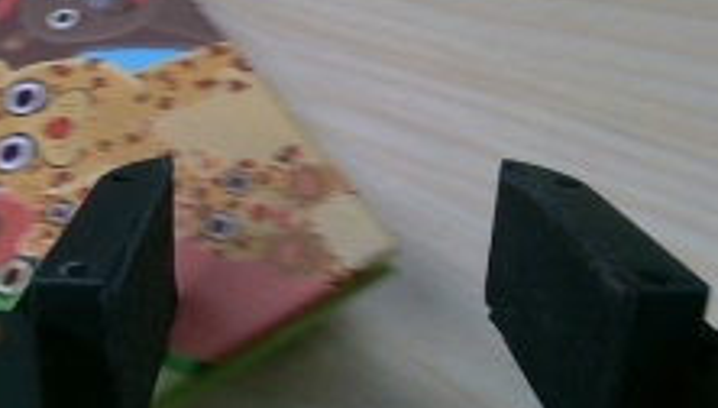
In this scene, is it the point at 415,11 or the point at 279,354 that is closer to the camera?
the point at 279,354

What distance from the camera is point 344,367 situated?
5.28 inches

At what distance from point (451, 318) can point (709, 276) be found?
0.050m

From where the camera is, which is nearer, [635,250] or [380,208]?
[635,250]

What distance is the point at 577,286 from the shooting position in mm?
81

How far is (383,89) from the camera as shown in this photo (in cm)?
16.9

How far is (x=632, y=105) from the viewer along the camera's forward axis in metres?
0.167

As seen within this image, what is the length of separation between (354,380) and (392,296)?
0.061 feet

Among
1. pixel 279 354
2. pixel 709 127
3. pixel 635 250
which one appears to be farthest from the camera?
pixel 709 127

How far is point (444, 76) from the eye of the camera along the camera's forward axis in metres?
0.171

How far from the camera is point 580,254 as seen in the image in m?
0.081

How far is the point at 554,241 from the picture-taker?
0.086 m

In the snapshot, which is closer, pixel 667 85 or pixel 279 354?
pixel 279 354

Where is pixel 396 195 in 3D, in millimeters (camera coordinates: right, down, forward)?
(7, -2, 153)

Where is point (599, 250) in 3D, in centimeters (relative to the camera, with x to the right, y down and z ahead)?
(2.5, 0.5, 7.9)

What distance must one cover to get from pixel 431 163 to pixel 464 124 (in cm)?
1.3

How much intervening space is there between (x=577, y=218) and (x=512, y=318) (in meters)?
0.019

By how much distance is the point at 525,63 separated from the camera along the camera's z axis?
173 mm

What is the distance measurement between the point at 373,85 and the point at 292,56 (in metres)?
0.022

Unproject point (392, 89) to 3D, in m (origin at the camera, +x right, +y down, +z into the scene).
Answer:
(0.008, -0.028, 0.169)

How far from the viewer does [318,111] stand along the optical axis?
0.165 m

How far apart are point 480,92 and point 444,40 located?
18 mm

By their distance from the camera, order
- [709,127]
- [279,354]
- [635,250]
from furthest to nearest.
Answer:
[709,127] → [279,354] → [635,250]
